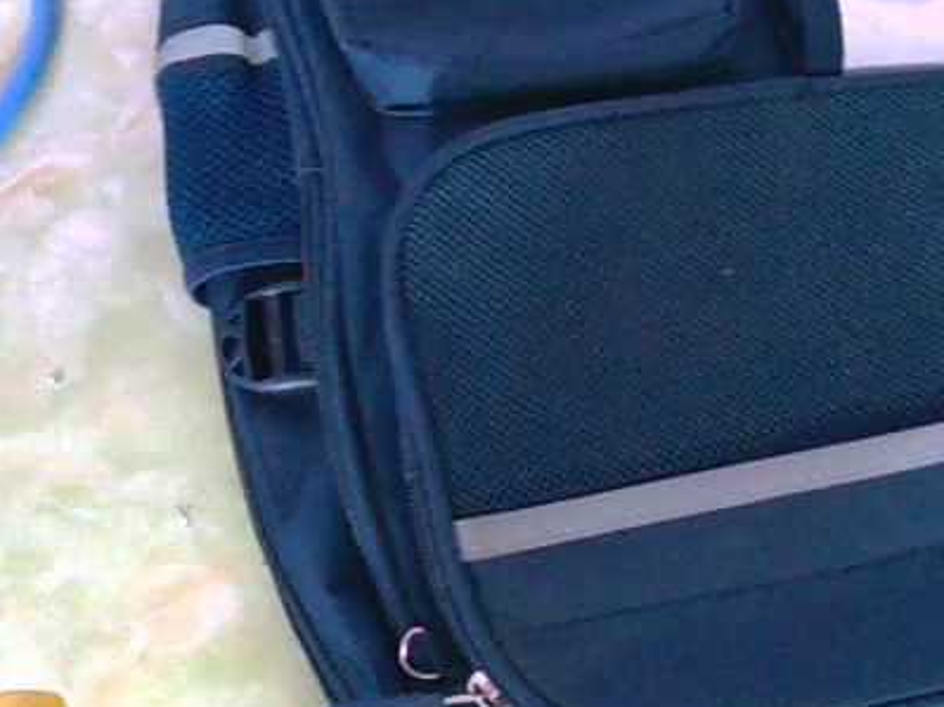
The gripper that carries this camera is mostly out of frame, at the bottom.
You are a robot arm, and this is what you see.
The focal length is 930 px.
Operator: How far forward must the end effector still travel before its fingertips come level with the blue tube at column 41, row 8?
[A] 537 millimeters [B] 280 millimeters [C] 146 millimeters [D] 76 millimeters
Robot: [B]
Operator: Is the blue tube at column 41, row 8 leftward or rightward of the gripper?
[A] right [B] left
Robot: [B]
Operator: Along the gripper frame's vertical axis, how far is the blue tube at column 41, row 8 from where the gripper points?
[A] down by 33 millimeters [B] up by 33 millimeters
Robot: [B]
